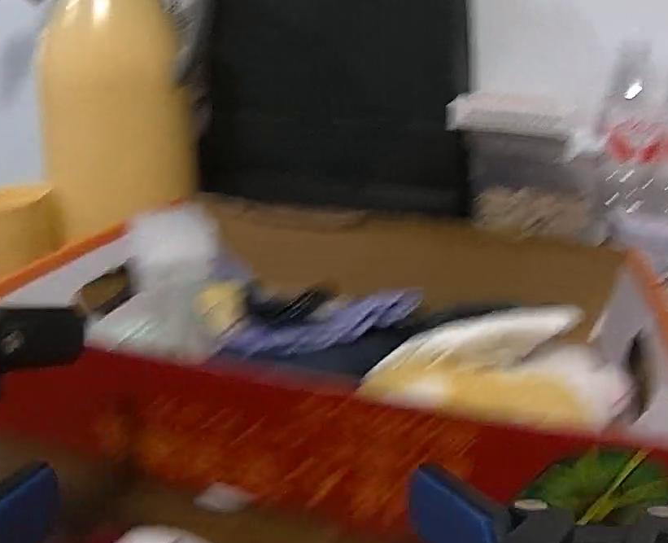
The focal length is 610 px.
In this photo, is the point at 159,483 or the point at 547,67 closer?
the point at 159,483

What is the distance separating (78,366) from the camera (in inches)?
8.99

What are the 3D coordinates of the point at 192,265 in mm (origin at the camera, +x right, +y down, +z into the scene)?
(-74, -3, 312)

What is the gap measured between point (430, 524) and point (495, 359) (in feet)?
0.447

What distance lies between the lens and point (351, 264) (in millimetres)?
427

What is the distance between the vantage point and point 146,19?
461 mm

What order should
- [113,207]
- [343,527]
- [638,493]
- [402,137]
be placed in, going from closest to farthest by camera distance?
[638,493], [343,527], [113,207], [402,137]

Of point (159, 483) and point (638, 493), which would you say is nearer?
point (638, 493)

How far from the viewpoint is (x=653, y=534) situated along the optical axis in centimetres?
8.0

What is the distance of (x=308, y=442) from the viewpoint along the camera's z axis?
20.5 centimetres

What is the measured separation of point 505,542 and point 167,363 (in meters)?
0.158

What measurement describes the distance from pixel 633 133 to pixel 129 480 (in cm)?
50.9

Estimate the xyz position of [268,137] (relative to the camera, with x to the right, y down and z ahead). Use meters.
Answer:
(-0.061, -0.130, 0.576)

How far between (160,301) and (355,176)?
0.280m

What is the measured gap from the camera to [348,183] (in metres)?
0.558

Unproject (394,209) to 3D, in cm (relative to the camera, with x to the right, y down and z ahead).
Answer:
(5.5, -5.6, 54.6)

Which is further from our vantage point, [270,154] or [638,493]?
[270,154]

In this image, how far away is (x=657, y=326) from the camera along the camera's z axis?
26.8 cm

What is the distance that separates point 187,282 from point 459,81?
0.315 meters

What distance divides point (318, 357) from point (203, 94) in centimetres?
40.7

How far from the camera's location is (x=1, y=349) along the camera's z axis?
5.37 inches

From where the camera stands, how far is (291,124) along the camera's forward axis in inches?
22.19

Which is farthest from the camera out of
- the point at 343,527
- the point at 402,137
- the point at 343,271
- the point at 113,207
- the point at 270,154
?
the point at 270,154
